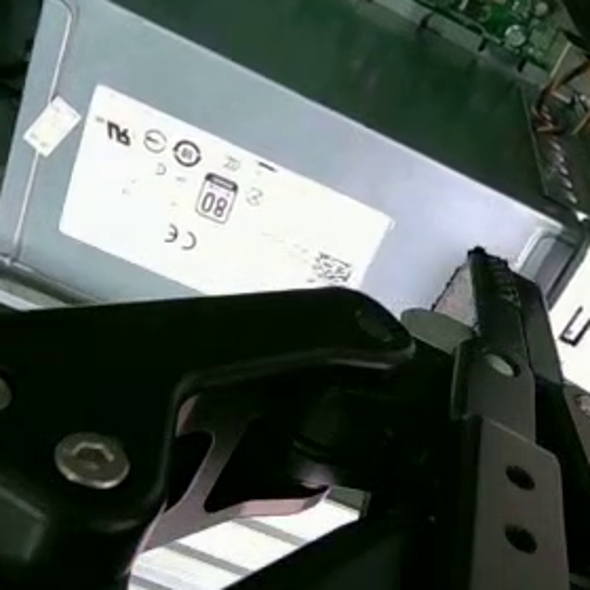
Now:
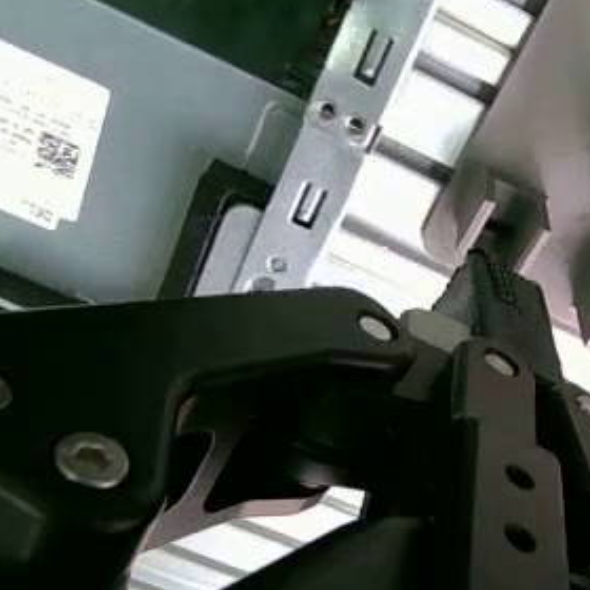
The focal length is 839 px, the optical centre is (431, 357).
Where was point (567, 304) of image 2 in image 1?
out of view
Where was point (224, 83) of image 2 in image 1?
[500, 213]
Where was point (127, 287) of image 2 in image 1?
hidden
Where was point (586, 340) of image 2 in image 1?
out of view
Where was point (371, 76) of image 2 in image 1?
out of view
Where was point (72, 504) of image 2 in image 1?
on the gripper
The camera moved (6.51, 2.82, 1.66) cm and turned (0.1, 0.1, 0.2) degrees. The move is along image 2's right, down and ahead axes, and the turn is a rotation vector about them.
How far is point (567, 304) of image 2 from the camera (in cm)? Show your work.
Same point in image 1: out of view, so can't triangulate
Depth by eye: about 39.4 cm
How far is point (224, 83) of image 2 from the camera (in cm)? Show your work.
Same point in image 1: (500, 213)
Lens distortion: small
Without the rotation = (500, 213) rotated by (-0.1, -0.1, -0.2) degrees = (498, 214)
Disparity in x = 498 - 224 = 274 px
Pixels from centre = 498 - 431 = 67 px
Depth = (focal length * move right - pixels from centre * move ahead) / disparity = (839 * 6.51 - 67 * 1.66) / 274 = (5461.89 - 111.22) / 274 = 5350.67 / 274 = 19.5 cm
